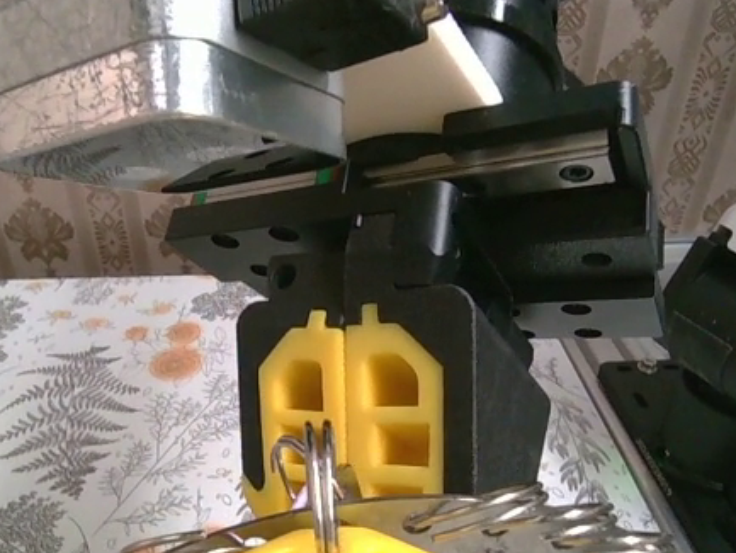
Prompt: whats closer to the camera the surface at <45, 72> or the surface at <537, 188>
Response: surface at <45, 72>

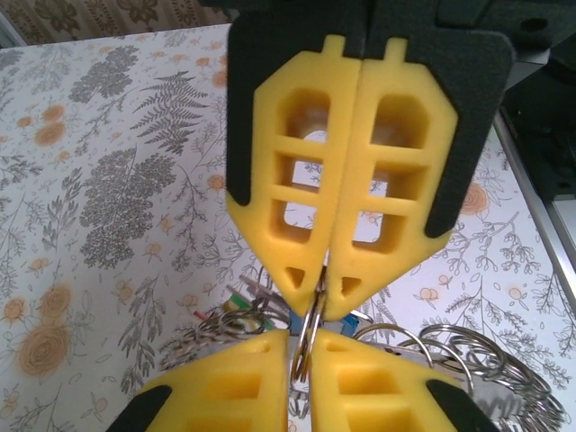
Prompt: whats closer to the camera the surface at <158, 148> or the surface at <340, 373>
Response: surface at <340, 373>

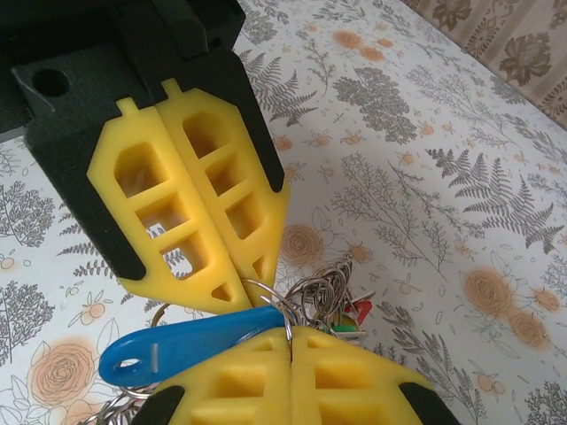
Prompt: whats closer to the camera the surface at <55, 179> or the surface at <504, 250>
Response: surface at <55, 179>

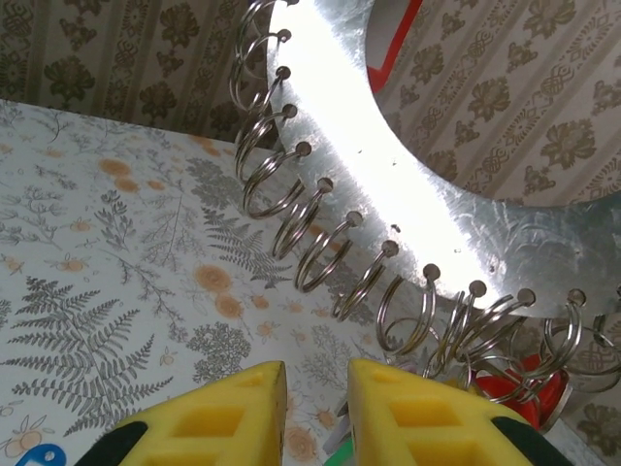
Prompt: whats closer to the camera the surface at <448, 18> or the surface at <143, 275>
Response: surface at <143, 275>

